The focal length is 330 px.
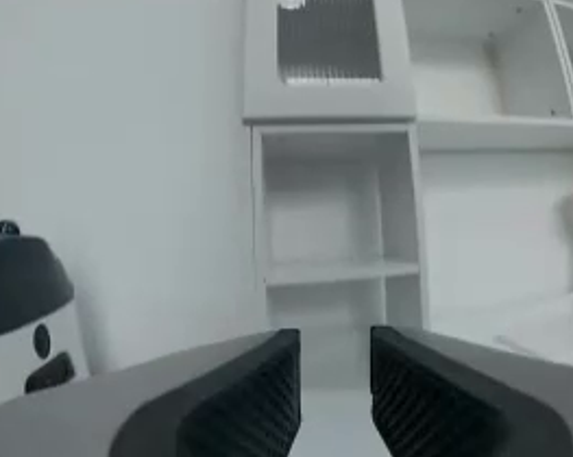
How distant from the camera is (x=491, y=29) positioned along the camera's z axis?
663 mm

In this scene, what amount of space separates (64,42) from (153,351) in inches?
33.91

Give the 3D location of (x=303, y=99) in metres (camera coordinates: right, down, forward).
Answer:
(0.025, -0.207, 0.499)

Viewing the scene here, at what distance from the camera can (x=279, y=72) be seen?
1.651ft

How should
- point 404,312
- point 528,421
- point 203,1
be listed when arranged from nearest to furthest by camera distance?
1. point 528,421
2. point 404,312
3. point 203,1

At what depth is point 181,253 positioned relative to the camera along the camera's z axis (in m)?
0.772

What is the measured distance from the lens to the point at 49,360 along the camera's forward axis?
1.552 feet

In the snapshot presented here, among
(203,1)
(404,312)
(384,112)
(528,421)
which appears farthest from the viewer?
(203,1)

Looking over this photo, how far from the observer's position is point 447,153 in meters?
0.767

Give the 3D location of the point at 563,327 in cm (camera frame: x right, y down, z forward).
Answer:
(70.4, 28.8, 68.1)

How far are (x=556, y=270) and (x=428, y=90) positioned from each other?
25.39 inches

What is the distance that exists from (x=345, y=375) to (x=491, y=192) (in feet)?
1.933

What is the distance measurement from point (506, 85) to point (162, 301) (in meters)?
1.050

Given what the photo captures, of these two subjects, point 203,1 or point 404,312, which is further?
point 203,1

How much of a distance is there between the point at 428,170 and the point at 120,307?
827 mm

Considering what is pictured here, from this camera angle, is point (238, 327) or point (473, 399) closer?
point (473, 399)

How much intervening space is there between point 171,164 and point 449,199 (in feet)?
2.284

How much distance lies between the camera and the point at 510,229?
0.768m

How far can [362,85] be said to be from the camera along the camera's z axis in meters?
0.498

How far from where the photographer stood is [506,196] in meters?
0.767

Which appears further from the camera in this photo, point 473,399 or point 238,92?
point 238,92

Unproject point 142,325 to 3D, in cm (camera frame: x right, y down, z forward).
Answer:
(-34.4, 23.6, 77.5)

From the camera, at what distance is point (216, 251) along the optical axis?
30.34 inches
